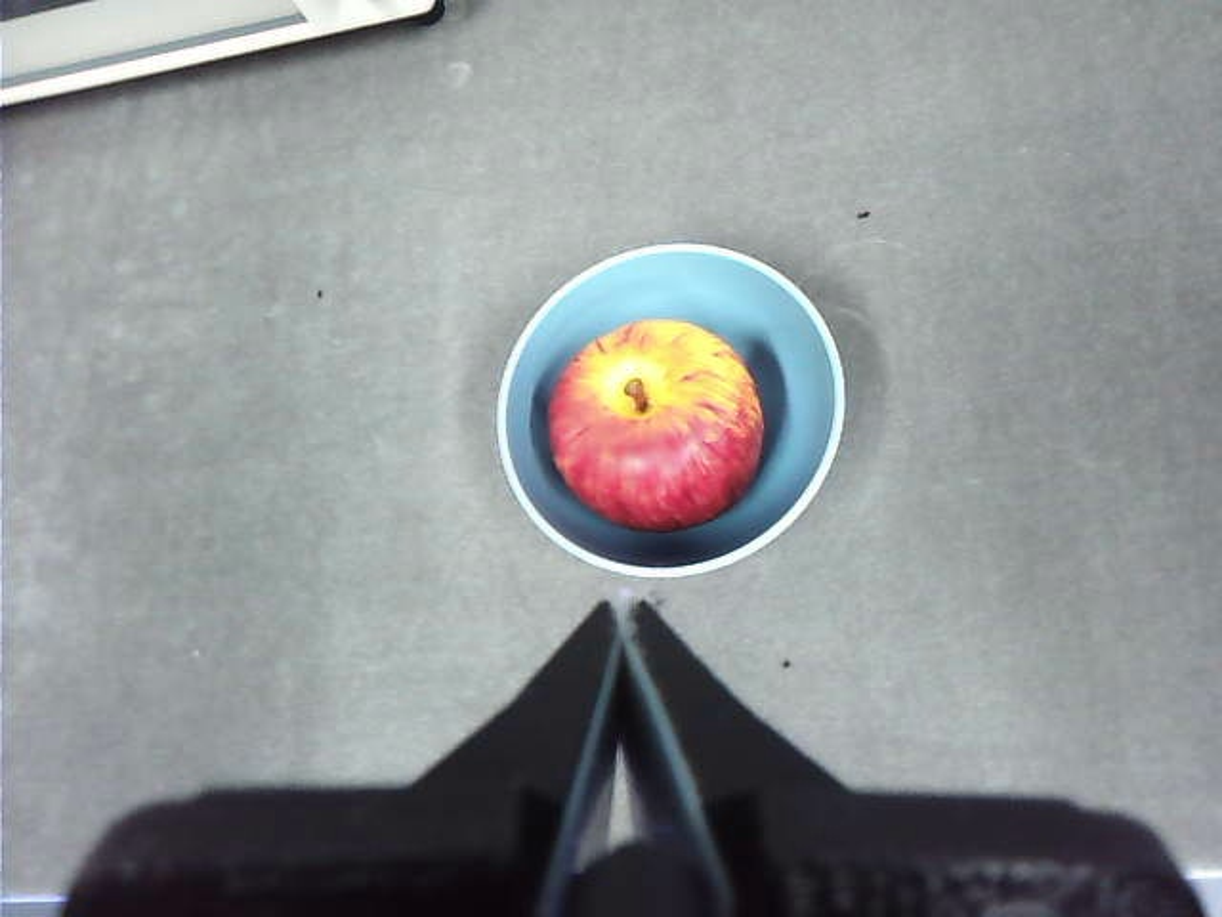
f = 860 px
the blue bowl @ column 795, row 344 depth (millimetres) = 309
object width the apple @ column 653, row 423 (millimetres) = 74
